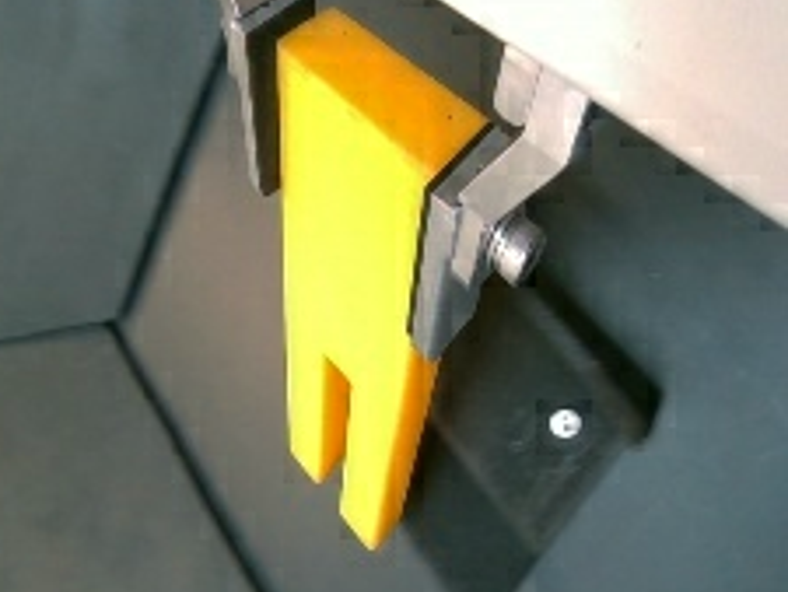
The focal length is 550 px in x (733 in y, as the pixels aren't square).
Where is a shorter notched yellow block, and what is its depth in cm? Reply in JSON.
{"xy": [362, 131], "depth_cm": 12.5}
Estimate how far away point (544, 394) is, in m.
0.25
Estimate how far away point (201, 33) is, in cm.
34.1
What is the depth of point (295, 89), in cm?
13.5
